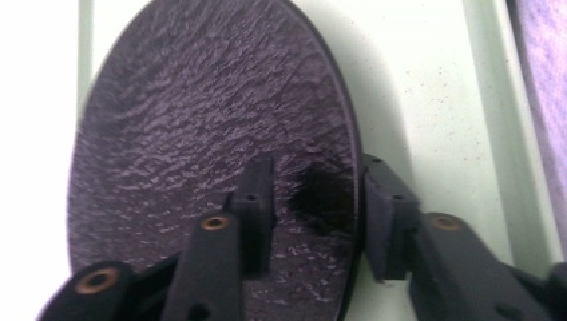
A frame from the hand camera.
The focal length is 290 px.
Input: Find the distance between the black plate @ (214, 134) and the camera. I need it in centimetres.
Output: I'd say 13.6 cm.
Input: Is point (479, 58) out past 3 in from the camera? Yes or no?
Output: Yes
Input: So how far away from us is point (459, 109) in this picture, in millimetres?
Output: Estimated at 103 mm.
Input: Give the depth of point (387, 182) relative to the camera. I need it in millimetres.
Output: About 79 mm from the camera.
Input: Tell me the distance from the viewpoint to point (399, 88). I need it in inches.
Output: Close to 4.5 in.
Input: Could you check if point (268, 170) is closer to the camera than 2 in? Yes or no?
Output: No
